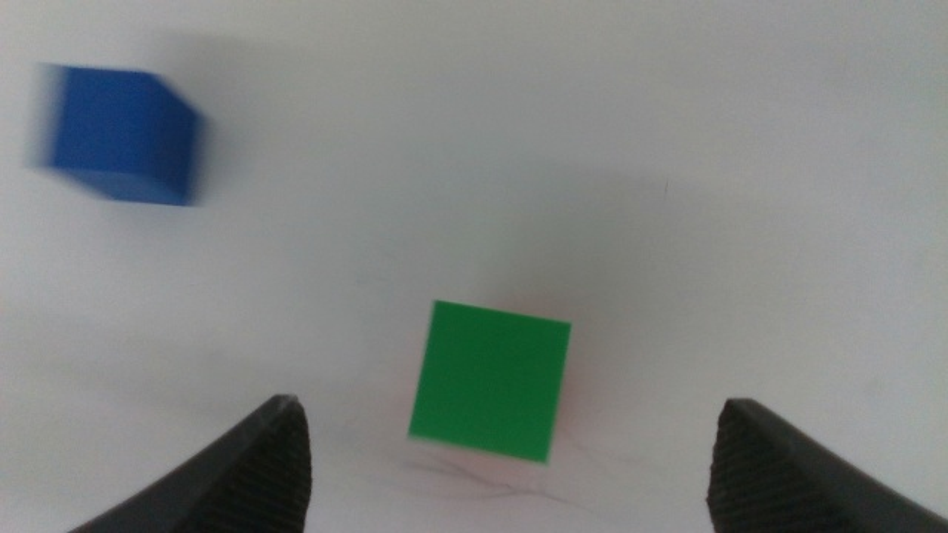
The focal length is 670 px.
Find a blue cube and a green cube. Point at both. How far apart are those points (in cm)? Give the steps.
Blue cube: at (122, 136), depth ≈ 31.6 cm
Green cube: at (489, 381), depth ≈ 23.8 cm
Gap in the image plane ≈ 19.9 cm
Depth gap = 31.6 − 23.8 = 7.8 cm
Distance = √(gap in the image plane² + depth gap²) = √(19.9² + 7.8²) = 21.4 cm
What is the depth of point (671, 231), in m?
0.355
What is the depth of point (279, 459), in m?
0.102
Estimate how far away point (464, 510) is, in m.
0.333
